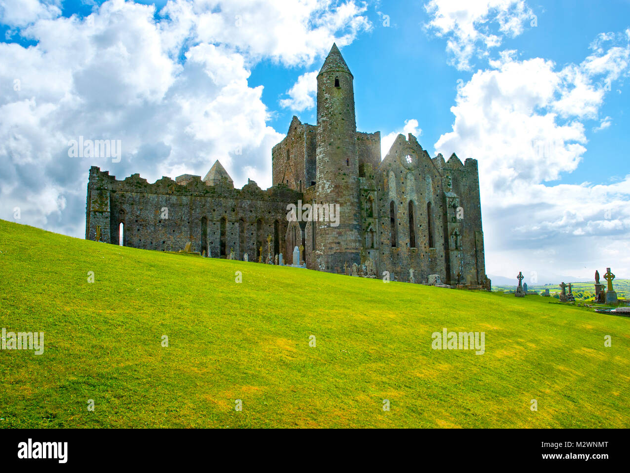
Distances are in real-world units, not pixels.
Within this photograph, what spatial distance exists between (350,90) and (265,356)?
30153 millimetres

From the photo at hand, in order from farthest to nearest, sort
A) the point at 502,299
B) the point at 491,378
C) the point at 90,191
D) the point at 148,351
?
the point at 90,191 → the point at 502,299 → the point at 491,378 → the point at 148,351

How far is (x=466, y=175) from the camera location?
48921 mm

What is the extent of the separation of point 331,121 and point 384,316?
23.3m

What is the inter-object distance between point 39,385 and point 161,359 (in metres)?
1.98

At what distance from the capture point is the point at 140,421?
19.8 feet

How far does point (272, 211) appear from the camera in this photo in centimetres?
4142

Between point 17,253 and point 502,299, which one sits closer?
point 17,253

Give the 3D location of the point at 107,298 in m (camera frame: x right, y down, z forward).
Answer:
(-5.12, 1.53, 10.57)

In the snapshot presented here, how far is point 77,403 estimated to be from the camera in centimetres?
620

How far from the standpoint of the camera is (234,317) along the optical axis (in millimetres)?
11139

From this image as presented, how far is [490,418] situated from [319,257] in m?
25.7

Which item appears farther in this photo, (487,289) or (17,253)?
(487,289)

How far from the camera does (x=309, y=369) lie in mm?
8672

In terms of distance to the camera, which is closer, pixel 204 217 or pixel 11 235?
pixel 11 235

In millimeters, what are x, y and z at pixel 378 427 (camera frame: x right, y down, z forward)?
(1029, 3102, 6993)

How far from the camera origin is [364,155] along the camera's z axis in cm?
4996

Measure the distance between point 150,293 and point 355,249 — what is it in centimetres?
2225

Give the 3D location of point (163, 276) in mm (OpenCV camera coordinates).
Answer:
(-4976, 1317, 14103)

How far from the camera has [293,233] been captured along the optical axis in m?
39.0

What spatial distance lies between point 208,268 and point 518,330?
12.1 metres

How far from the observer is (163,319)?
33.0 ft

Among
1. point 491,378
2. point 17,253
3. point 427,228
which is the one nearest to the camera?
point 491,378
